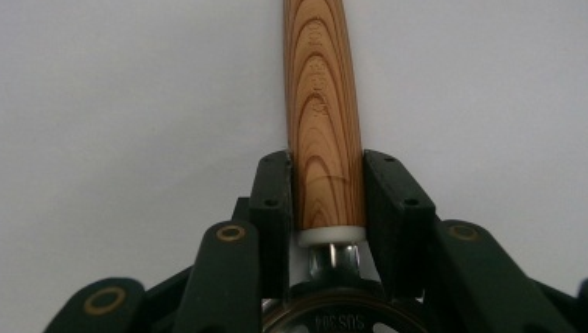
Estimate the distance between the camera and the spot at x=526, y=83.

125 mm

Next, the distance between the wooden handle at x=322, y=105 and the spot at x=526, y=83.

86 mm

distance camera the wooden handle at x=322, y=105

93 mm

